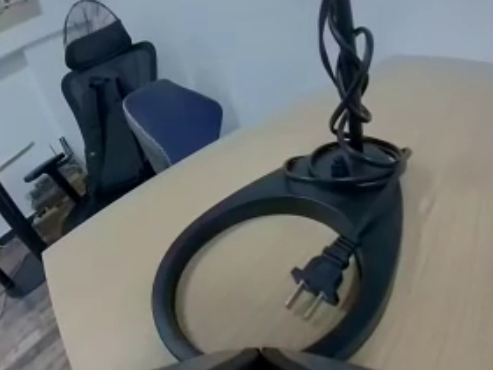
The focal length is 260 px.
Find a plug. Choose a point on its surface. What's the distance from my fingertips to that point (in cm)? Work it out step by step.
Where the fingertips would meet: pixel (251, 345), depth ≈ 10.7 cm
Plug: pixel (321, 279), depth ≈ 13.9 cm
Forward = object depth - fingertip depth = 13.9 - 10.7 = 3.2 cm
Right of the fingertips ≈ 3.6 cm
Down from the fingertips ≈ -2.1 cm
Total distance = √(forward² + right² + down²) = √(3.2² + 3.6² + (-2.1)²) = 5.3 cm
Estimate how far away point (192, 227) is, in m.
0.19
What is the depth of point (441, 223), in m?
0.17
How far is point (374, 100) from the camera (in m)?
0.40
